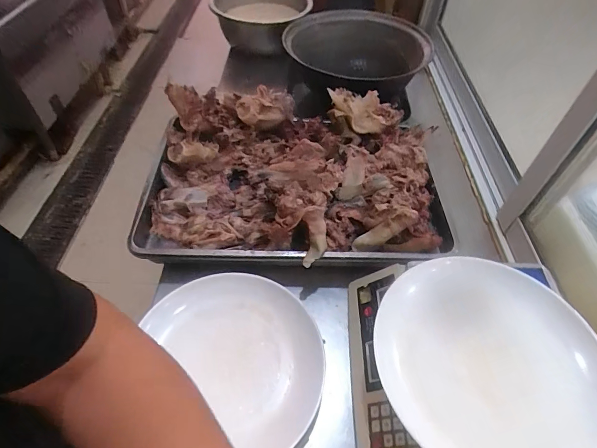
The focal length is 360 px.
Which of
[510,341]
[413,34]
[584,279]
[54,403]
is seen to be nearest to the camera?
[54,403]

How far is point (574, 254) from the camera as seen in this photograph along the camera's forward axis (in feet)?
2.13

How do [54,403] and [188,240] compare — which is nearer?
[54,403]

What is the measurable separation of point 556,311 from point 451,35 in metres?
1.07

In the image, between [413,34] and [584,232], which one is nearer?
[584,232]

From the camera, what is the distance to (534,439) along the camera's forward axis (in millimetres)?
397

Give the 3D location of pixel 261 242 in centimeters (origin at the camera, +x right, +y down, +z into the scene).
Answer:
(-6.7, 3.4, 65.0)

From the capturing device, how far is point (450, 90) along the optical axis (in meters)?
1.02

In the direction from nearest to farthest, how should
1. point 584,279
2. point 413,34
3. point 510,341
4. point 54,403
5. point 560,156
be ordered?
point 54,403 < point 510,341 < point 560,156 < point 584,279 < point 413,34

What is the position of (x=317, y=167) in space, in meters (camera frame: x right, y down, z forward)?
(0.036, -0.106, 0.673)

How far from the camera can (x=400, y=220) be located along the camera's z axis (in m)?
0.62

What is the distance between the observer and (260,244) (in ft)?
2.13

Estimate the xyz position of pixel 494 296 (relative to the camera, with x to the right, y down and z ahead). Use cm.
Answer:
(26.6, 9.9, 48.8)

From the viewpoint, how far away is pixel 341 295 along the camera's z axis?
656 mm

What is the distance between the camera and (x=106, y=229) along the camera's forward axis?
1.81 m

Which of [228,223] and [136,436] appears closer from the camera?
[136,436]

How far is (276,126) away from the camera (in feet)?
2.50

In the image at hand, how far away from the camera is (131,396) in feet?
0.97

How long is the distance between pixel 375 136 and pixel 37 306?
0.67m

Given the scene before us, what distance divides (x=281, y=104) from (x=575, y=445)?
2.300ft

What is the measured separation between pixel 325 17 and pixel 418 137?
472 mm

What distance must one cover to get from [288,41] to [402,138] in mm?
432

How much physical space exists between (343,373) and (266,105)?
53.8cm
